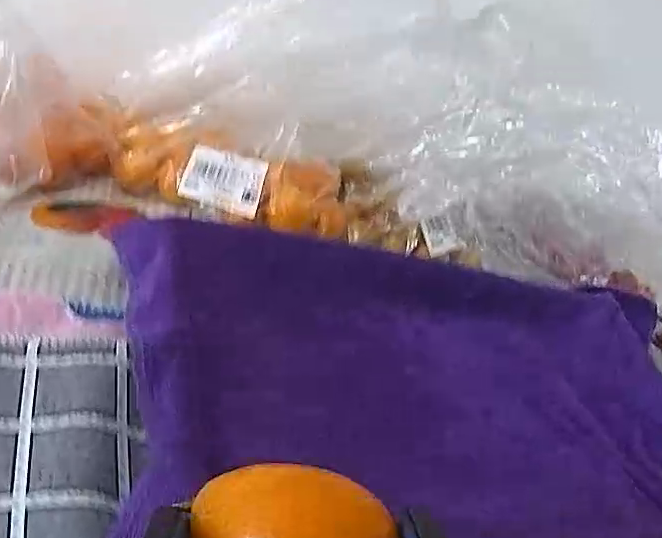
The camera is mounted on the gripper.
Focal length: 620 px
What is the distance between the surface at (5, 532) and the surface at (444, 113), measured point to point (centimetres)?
About 38.6 cm.
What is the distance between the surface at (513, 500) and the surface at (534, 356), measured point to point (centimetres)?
About 13.2 cm.
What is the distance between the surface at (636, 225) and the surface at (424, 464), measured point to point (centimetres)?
About 27.4 cm.
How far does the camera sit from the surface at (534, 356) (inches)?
The depth is 15.1 in.
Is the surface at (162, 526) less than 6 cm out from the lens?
No.
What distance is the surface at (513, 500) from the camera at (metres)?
About 0.271 m from the camera.
